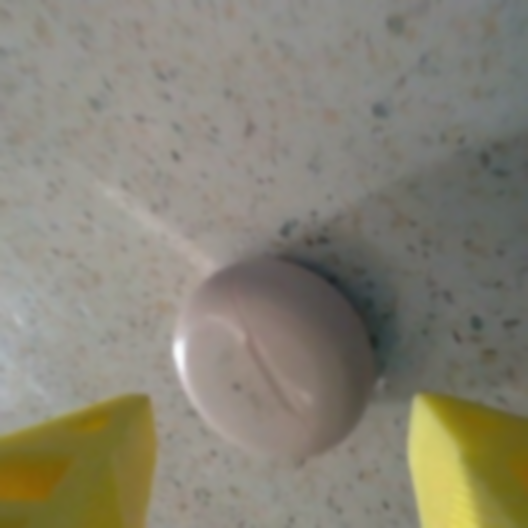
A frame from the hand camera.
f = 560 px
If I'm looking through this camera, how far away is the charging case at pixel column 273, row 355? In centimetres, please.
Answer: 12.3 cm.
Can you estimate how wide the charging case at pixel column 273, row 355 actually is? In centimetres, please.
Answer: 4.8 cm.
